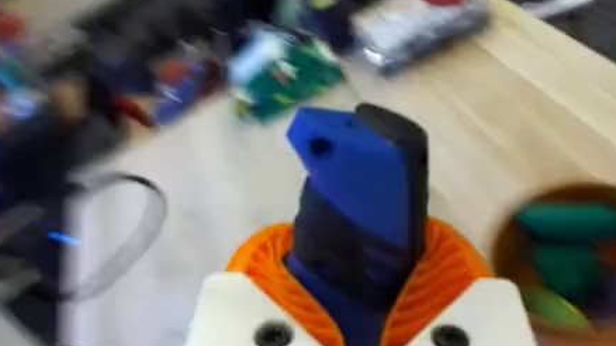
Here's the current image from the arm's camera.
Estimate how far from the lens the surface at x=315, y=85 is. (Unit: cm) 83.4
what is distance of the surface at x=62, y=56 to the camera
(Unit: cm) 159.8
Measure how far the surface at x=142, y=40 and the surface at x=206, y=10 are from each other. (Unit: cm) 36.9
